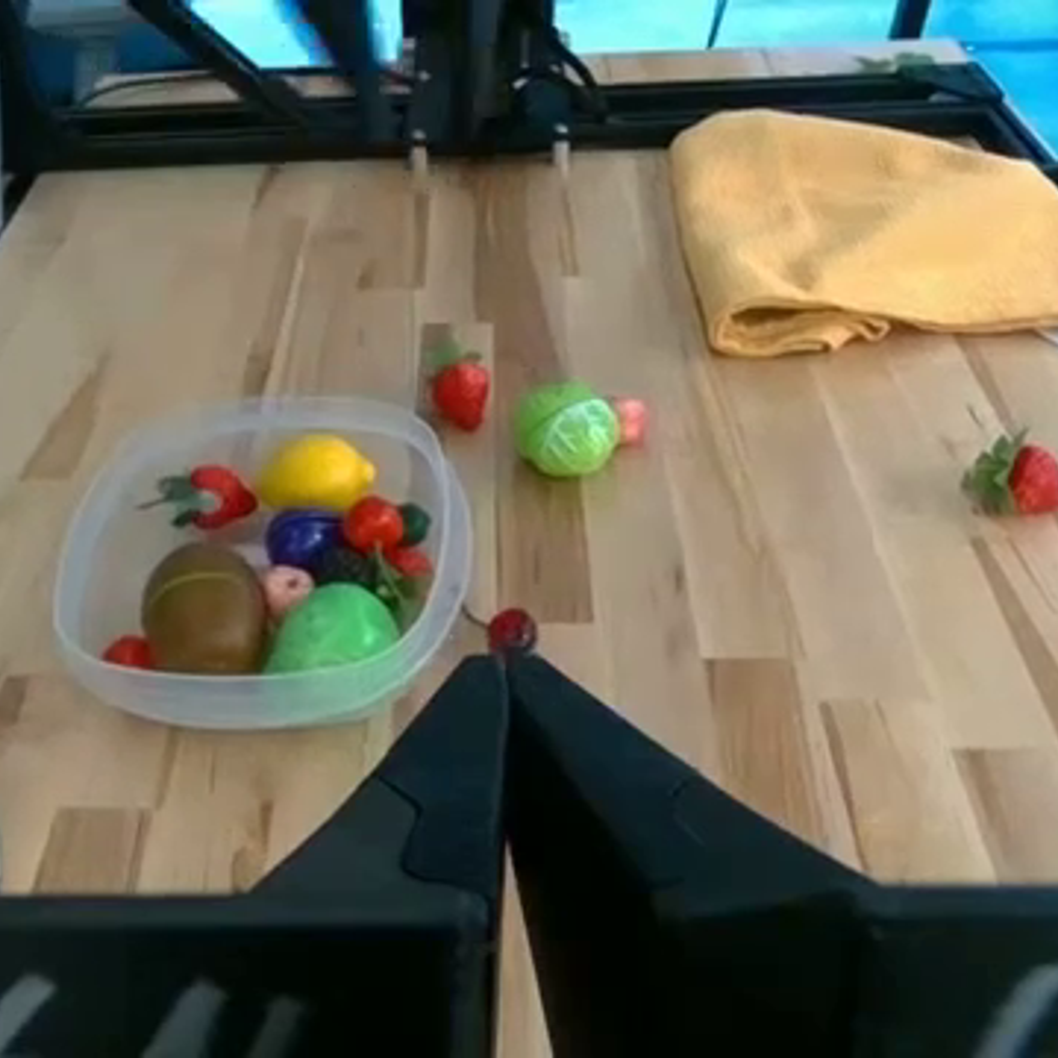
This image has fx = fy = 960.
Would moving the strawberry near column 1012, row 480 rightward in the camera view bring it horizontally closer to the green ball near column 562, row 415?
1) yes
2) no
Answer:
2
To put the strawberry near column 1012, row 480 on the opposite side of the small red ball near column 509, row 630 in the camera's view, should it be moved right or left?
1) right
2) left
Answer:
2
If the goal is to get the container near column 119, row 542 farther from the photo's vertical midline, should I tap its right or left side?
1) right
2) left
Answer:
1
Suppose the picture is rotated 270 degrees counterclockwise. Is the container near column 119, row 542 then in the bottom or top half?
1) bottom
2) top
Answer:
2
